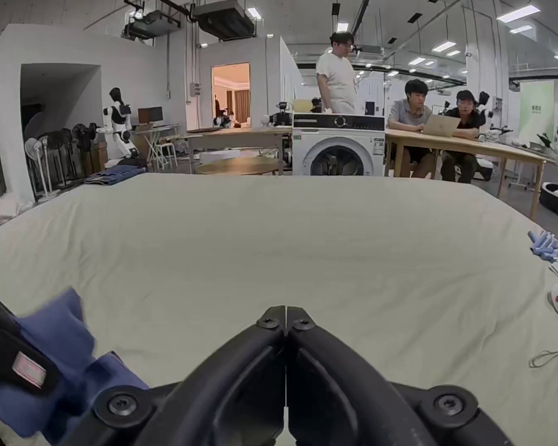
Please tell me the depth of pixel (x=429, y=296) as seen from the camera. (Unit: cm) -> roughly 31 cm
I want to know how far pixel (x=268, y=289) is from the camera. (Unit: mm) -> roughly 352 mm
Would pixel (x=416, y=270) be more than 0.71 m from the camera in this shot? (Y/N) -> N
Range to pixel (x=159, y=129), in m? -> roughly 4.27 m
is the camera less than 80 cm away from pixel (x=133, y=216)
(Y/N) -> Y
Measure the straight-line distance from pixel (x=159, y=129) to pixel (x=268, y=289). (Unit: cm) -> roughly 507 cm
